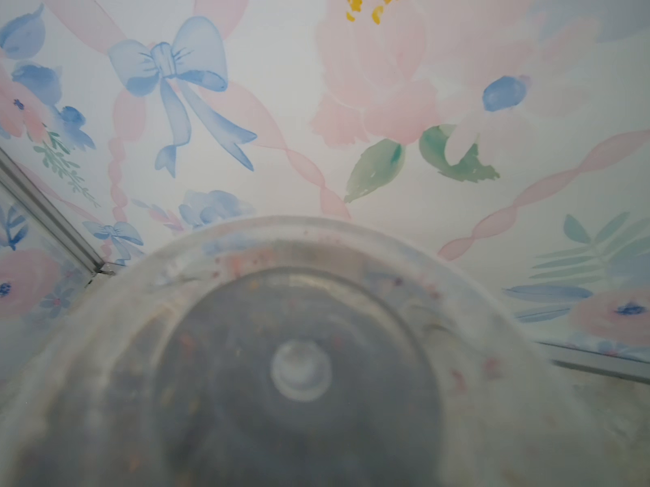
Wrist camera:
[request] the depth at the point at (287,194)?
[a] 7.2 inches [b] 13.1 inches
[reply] b
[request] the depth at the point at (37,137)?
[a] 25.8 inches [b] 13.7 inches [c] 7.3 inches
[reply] b
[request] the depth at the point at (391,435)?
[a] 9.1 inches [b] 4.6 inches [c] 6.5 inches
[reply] c
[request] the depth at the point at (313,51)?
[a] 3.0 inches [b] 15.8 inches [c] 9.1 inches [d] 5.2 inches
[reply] c
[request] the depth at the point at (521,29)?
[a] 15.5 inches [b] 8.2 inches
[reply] b
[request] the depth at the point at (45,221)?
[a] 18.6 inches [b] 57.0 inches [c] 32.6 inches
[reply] a
